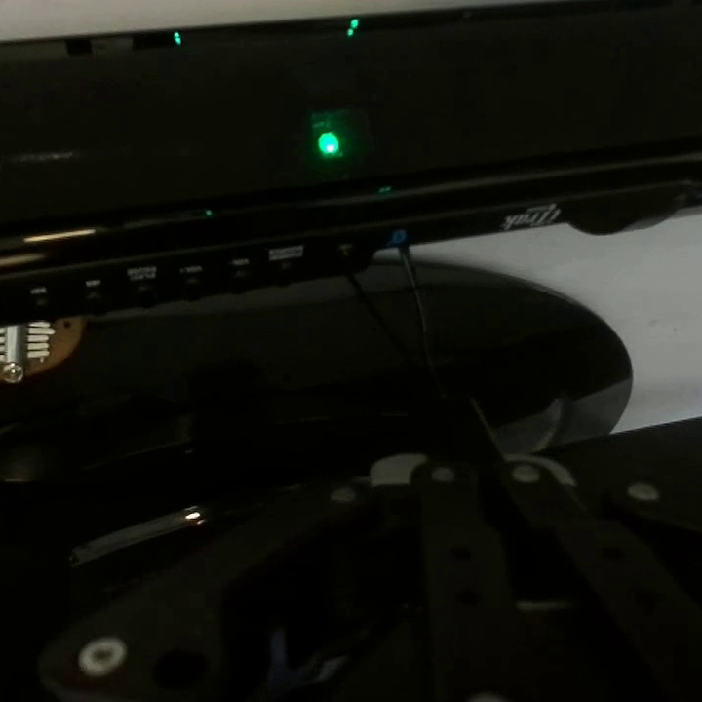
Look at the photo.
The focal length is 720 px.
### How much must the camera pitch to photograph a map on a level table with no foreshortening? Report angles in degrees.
40 degrees

